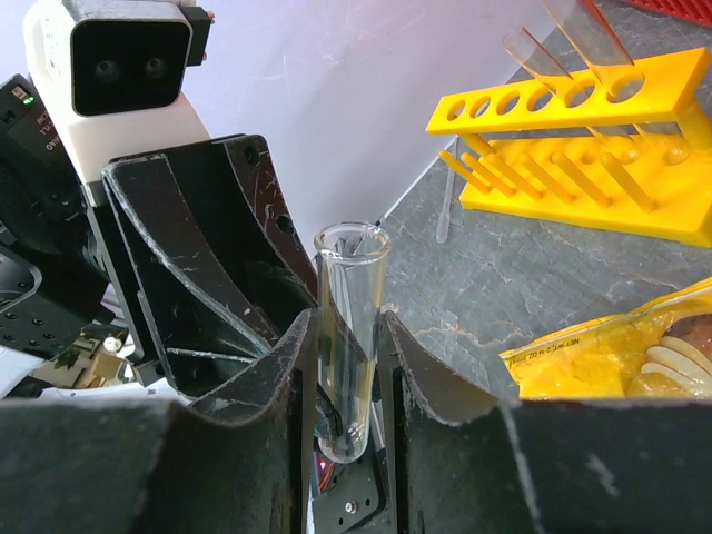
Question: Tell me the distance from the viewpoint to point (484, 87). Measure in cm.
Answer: 58.7 cm.

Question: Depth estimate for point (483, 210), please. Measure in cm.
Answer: 44.9 cm.

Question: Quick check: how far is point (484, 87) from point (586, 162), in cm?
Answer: 28.2 cm.

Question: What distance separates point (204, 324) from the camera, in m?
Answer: 0.181 m.

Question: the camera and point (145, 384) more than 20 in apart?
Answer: No.

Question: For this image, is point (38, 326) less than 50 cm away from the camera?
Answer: Yes.

